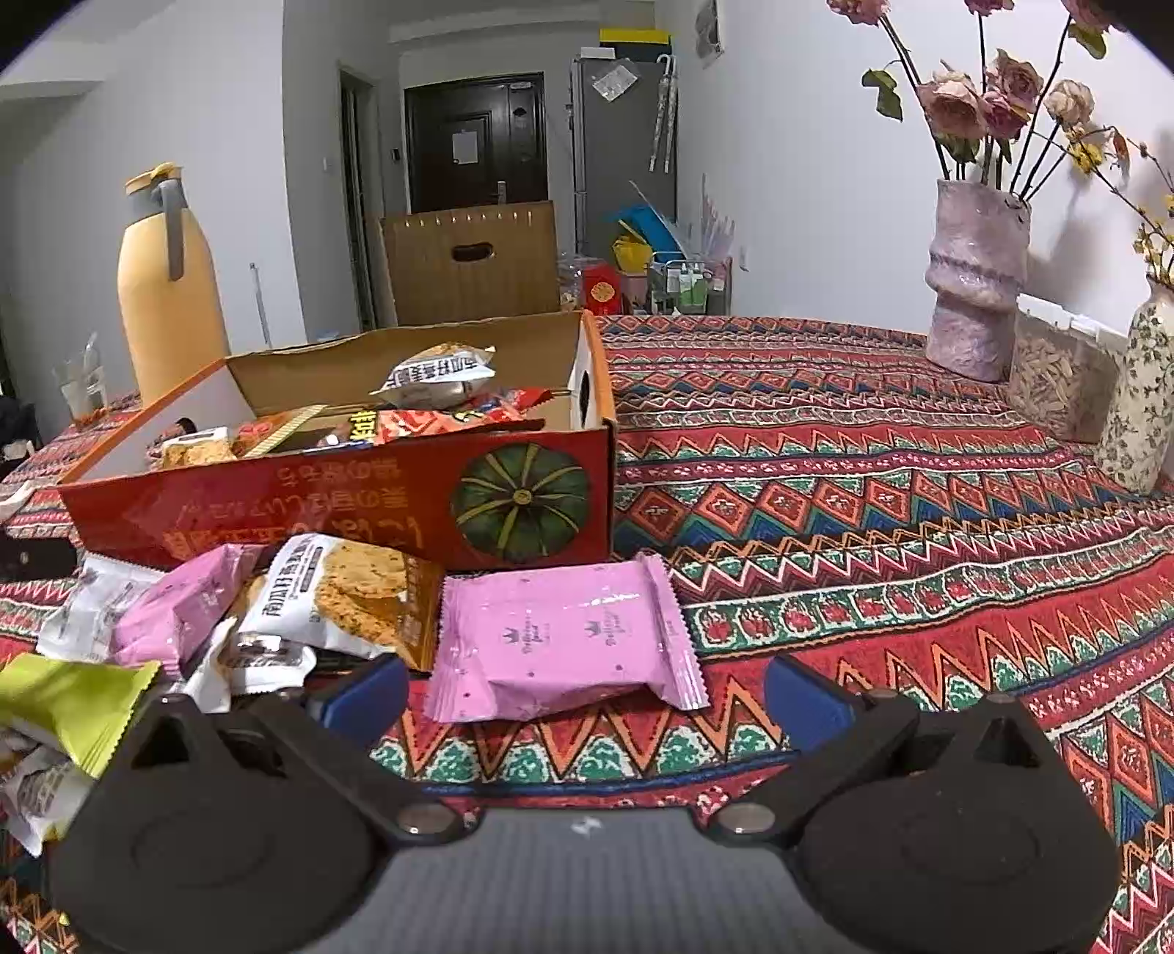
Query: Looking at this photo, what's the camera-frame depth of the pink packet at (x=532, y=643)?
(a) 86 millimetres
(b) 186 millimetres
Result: b
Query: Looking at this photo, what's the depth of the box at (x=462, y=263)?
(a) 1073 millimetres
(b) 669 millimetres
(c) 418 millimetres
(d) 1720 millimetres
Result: a
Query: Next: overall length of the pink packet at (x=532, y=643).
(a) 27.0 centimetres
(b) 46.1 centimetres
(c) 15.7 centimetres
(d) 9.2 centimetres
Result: d
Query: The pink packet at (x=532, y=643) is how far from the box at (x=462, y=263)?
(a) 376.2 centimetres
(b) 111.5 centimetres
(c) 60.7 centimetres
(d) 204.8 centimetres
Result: b
